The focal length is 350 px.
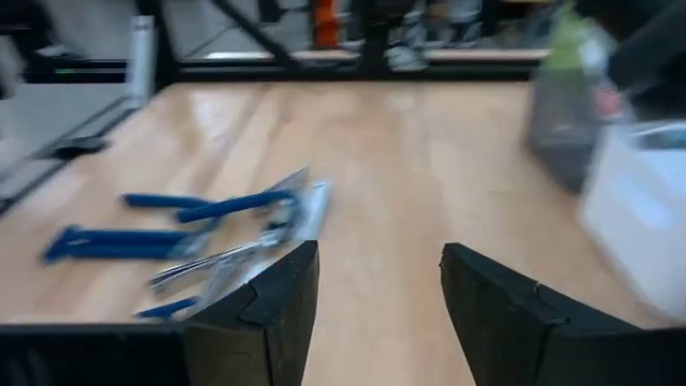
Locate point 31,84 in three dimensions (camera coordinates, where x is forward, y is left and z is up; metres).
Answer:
(0.617, 0.560, 0.199)

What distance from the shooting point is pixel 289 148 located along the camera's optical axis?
420 mm

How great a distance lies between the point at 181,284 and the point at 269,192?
0.340ft

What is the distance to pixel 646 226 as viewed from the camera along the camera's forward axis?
0.23 meters

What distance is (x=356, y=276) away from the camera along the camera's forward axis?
264 mm

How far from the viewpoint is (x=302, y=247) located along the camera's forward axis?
101mm

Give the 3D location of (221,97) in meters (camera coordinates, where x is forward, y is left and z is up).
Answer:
(0.553, 0.197, 0.157)

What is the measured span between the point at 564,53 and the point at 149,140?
569mm

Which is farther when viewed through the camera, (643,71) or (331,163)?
(331,163)

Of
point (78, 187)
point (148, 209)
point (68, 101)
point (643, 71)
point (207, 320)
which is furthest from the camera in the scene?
point (68, 101)

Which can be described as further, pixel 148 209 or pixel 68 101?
pixel 68 101

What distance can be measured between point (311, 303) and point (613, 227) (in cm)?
27.2

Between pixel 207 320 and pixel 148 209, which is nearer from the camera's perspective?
pixel 207 320

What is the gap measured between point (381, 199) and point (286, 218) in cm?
9.3

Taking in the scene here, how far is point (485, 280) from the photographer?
78mm

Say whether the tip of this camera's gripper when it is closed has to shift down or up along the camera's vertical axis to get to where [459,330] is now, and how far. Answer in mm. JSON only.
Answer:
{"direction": "down", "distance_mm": 18}

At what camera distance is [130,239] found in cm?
28.3

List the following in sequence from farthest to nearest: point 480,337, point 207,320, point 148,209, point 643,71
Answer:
point 148,209 > point 643,71 > point 480,337 > point 207,320

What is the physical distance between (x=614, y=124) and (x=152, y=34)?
0.62 metres

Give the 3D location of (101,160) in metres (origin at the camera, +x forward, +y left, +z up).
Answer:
(0.407, 0.287, 0.042)

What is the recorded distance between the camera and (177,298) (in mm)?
250

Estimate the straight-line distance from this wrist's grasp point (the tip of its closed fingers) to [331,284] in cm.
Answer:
15.7

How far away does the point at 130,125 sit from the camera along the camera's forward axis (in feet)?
1.57

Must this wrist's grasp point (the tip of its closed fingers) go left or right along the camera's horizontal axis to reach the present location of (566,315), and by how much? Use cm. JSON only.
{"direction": "right", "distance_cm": 2.9}

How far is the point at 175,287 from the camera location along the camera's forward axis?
10.14 inches

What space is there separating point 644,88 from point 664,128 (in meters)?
0.20

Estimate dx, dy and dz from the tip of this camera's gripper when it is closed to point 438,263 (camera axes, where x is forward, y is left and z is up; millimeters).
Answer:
(162, -63, -34)
